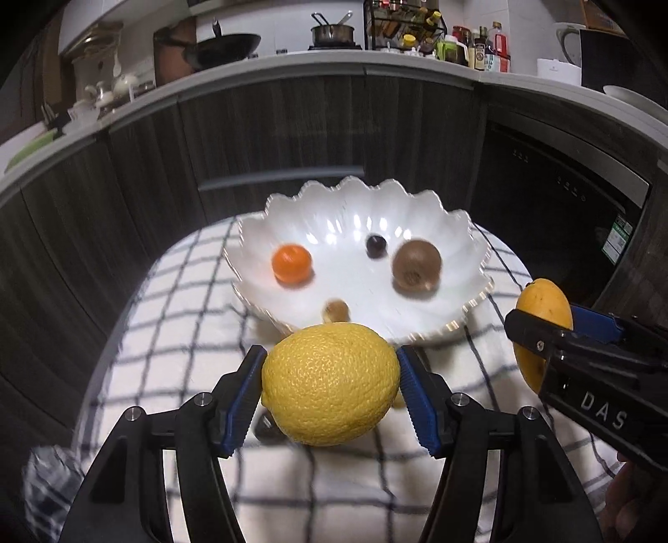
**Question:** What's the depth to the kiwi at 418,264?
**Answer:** About 0.255 m from the camera.

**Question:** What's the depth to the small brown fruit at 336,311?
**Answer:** About 0.244 m from the camera.

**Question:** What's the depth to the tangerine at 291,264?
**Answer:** About 0.281 m from the camera.

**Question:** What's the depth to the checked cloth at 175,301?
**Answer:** About 0.296 m from the camera.

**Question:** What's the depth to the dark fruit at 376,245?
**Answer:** About 0.319 m from the camera.

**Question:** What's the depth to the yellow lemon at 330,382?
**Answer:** About 0.086 m from the camera.

